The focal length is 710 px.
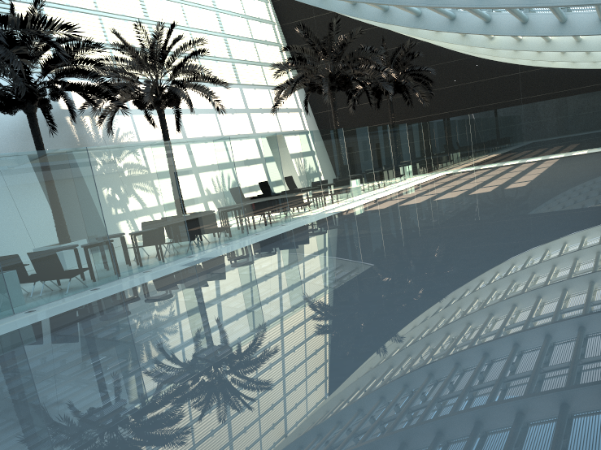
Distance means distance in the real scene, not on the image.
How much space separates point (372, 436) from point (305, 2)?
63.5 feet

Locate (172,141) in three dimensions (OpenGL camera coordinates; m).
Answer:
(-2.97, 1.87, -17.21)

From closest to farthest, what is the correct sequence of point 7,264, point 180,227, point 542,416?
point 542,416, point 7,264, point 180,227

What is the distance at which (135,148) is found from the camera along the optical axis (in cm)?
1593

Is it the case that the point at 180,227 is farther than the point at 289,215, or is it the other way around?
the point at 289,215

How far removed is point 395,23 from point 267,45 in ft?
65.5

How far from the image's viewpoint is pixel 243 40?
3791 centimetres

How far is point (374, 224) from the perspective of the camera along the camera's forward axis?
1769cm

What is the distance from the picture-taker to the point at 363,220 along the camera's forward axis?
63.2ft

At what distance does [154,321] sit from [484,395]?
588 centimetres

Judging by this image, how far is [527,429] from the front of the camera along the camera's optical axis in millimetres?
4062

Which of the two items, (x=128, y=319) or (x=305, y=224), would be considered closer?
(x=128, y=319)

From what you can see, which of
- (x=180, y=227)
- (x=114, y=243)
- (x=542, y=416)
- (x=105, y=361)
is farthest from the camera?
(x=180, y=227)

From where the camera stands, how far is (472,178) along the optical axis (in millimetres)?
29767

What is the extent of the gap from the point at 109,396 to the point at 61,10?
22468 millimetres

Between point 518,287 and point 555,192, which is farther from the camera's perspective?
point 555,192

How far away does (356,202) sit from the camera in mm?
26410

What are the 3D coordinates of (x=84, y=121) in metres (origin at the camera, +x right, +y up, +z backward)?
(-7.19, 3.34, -24.93)

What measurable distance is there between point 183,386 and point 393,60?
118 ft

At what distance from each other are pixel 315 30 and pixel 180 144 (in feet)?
85.9

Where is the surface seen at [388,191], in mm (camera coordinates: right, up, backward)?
(3639, 1343, -30079)

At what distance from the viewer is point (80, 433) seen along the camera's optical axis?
538 centimetres

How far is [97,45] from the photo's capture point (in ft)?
64.7
